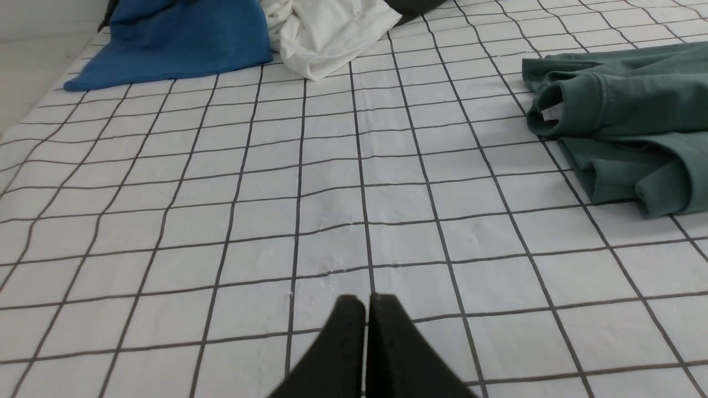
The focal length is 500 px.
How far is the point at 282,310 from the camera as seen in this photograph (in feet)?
0.942

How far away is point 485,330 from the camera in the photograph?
0.263m

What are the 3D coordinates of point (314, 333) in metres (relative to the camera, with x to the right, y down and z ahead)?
(-0.023, 0.070, 0.273)

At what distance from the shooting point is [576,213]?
32.6 cm

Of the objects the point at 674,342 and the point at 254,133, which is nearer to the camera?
the point at 674,342

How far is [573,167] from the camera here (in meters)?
0.360

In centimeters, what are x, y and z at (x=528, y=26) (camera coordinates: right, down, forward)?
(19.6, -20.4, 57.1)

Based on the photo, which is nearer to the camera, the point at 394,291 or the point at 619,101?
the point at 394,291

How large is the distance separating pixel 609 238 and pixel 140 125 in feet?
1.345

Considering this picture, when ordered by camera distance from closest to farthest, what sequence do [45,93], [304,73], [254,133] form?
[254,133] → [304,73] → [45,93]

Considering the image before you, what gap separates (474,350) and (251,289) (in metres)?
0.134

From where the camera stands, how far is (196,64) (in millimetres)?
560

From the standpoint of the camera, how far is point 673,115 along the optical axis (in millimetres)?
339

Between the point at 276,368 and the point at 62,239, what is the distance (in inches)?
7.95

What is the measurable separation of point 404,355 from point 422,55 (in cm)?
49.5

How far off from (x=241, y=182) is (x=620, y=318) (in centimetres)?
27.2

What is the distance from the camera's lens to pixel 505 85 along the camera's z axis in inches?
18.45

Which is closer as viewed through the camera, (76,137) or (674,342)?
(674,342)

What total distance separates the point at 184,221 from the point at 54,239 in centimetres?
9.2

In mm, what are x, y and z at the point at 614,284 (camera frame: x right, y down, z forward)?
(143, 44, 279)

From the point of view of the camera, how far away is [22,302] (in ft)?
1.024

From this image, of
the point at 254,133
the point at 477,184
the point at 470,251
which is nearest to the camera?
the point at 470,251

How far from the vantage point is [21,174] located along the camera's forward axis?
1.368 ft
